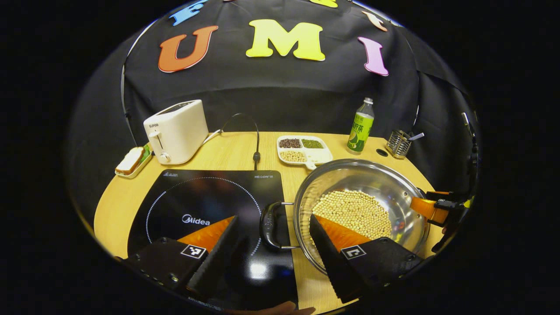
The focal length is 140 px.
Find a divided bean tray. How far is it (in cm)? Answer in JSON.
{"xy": [303, 148], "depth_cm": 39.0}
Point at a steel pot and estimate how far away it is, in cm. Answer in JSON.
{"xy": [363, 177], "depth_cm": 25.6}
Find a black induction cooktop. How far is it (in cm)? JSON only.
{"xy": [206, 196], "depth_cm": 20.5}
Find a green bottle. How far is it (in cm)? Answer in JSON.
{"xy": [361, 126], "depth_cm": 35.2}
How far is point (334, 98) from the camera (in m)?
0.523
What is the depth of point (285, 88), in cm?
49.8
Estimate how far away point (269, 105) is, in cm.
54.6
